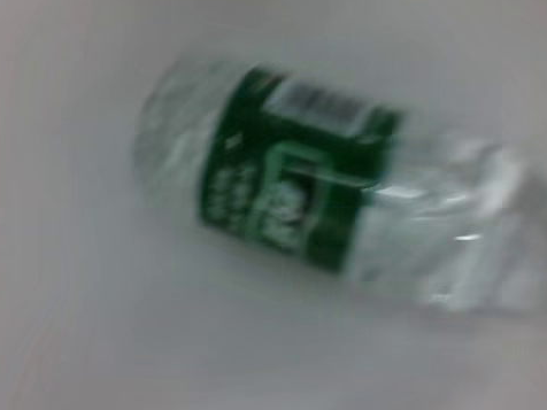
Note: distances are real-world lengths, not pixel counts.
What distance is there between point (452, 33) and point (340, 173)? Use a full sentence.
Point (452, 33) and point (340, 173) sit about 4.5 in from each other.
Now determine: point (213, 377) or point (340, 173), which is farther from the camera? Use a full sentence.
From the camera's viewpoint, the farther of point (213, 377) and point (340, 173) is point (213, 377).
What's the depth of point (209, 77) in this frame? Use a full sentence.
Point (209, 77) appears at a camera distance of 9.0 in.
Under 4 in from the camera, point (210, 383)? Yes or no?
no
How much distance separates the camera from point (452, 33)? Use a full sentence.
From the lens, point (452, 33) is about 11.4 in away.
Find the distance between point (345, 310) and the camera. Use a full sentence.
In this image, the depth of point (345, 310) is roughly 10.2 in.
